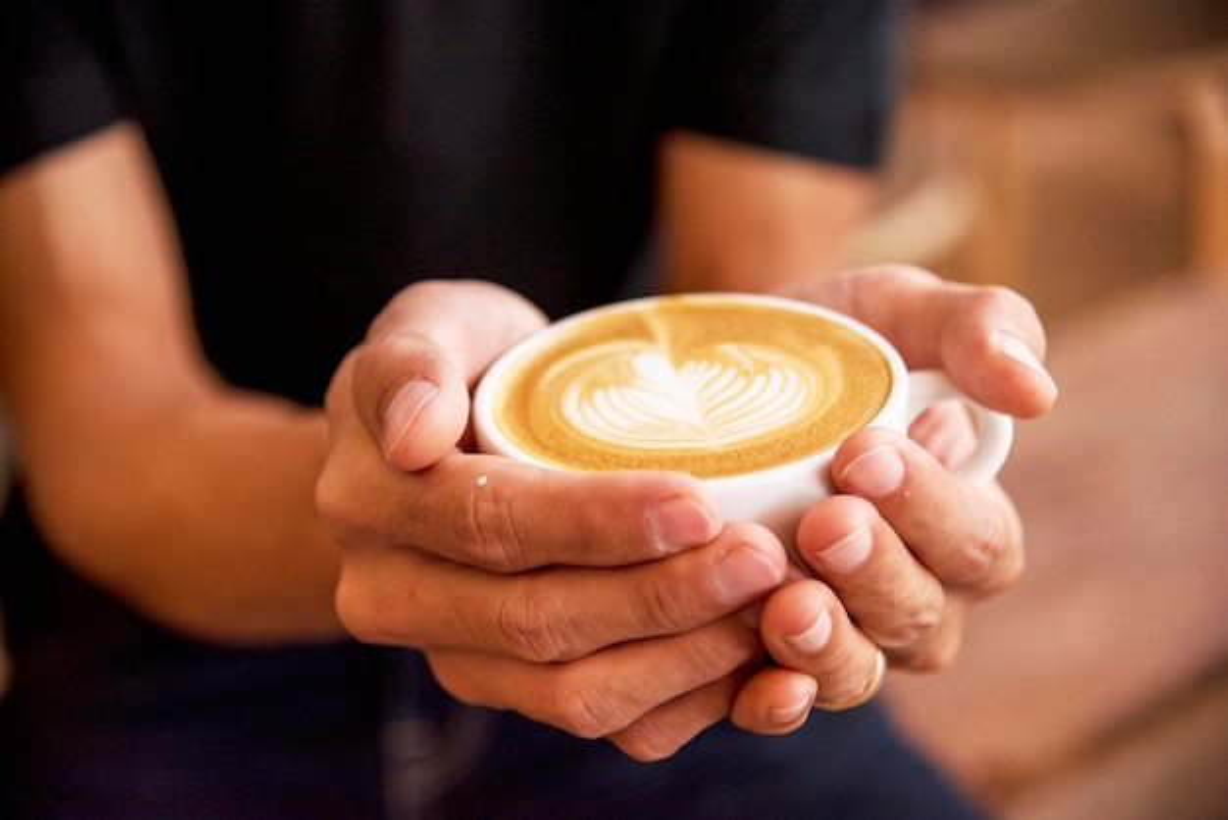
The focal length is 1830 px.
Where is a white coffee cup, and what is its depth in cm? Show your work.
Position in the image: (713, 397)
Opposite edges: (477, 389), (1007, 416)
Apparent size = sqrt((1007 - 477)**2 + (416 - 389)**2) = 531 px
True size ~ 12.3 cm
Depth = focal length * true size / apparent size = 1830 * 12.3 / 531 = 42.4 cm
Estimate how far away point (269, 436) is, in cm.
56.9
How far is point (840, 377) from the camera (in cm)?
41.9
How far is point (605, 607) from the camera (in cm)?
39.1
